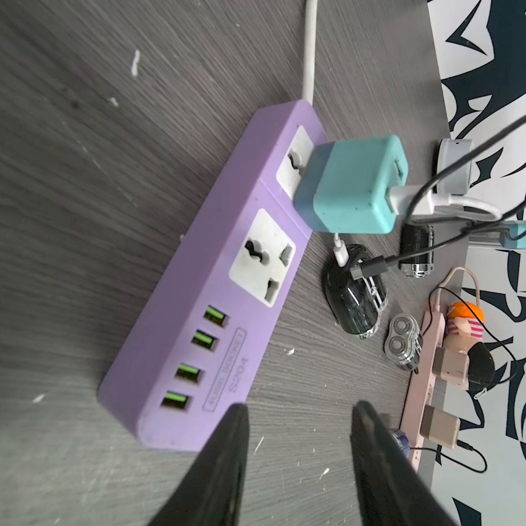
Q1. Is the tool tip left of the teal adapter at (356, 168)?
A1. yes

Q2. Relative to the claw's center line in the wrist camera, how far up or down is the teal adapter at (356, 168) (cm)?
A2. up: 6.0 cm

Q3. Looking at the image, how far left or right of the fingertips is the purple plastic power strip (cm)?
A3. left: 3.9 cm

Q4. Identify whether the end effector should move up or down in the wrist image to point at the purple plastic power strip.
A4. up

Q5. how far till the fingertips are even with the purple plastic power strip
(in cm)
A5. approximately 3.4 cm

